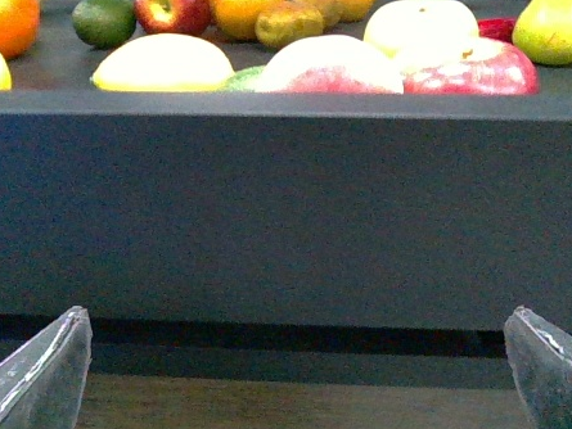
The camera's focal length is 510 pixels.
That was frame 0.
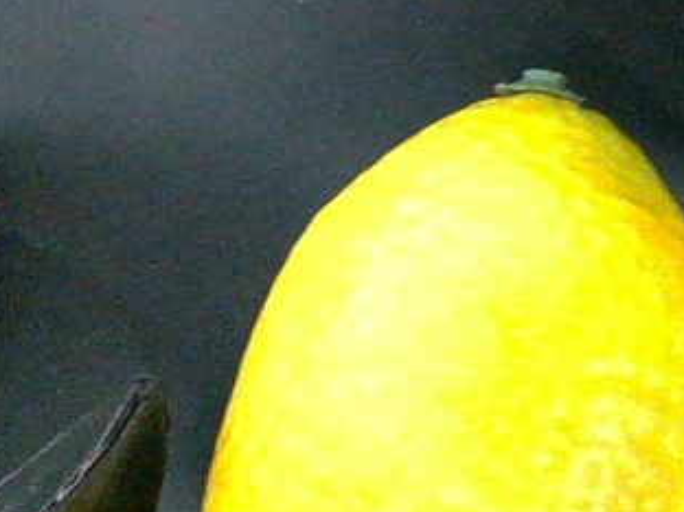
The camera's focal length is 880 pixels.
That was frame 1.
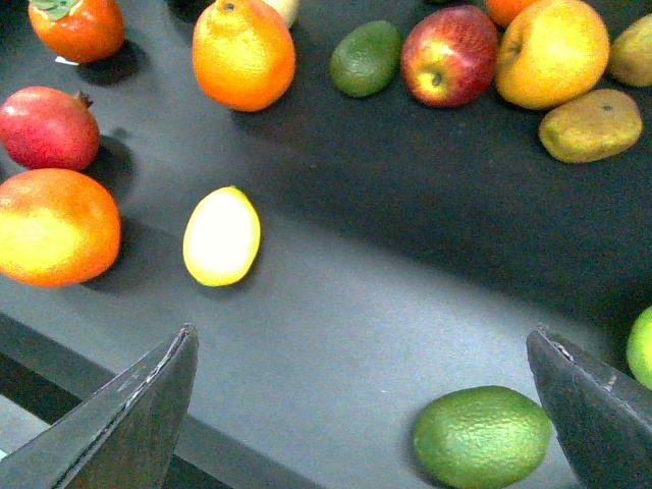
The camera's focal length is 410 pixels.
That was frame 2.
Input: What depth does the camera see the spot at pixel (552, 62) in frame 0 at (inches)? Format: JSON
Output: {"estimate_in": 20}
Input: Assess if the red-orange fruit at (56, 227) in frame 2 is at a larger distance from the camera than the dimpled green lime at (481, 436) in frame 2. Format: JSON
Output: {"estimate": true}
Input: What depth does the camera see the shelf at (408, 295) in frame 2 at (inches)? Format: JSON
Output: {"estimate_in": 12}
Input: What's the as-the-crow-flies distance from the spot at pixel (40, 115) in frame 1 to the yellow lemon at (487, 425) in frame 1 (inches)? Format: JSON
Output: {"estimate_in": 4}
